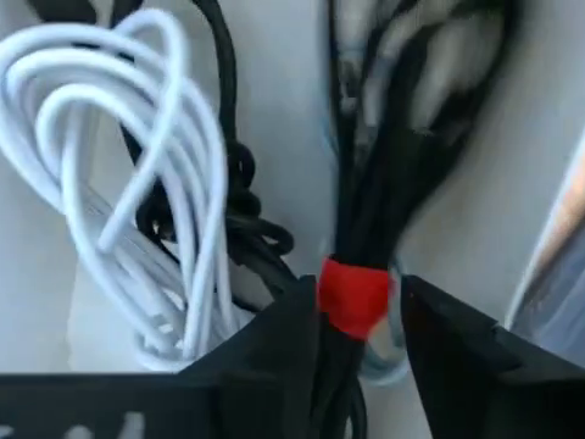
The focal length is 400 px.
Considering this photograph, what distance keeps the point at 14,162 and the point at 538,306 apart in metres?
0.195

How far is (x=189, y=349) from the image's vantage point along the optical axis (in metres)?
0.114

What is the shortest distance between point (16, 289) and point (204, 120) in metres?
0.093

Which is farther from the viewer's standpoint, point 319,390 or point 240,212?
point 240,212

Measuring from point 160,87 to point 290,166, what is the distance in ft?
0.216

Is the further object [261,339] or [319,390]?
[319,390]

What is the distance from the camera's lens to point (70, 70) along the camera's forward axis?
0.097 meters

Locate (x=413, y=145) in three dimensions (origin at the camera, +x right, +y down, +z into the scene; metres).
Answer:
(0.035, -0.021, 0.111)

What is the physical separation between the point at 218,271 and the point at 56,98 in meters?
0.058

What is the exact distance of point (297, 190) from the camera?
15.7 cm

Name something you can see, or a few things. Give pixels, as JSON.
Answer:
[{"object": "red tie", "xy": [354, 306]}, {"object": "loose black cable", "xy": [233, 212]}]

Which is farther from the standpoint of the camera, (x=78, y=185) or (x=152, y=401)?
(x=78, y=185)

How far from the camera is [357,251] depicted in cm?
11.0

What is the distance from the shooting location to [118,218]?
10.3 cm

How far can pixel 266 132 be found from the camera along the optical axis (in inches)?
5.98

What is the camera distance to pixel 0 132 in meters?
0.096

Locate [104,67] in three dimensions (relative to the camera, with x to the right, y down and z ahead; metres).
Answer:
(-0.044, -0.035, 0.096)

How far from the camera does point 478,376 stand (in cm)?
6.3
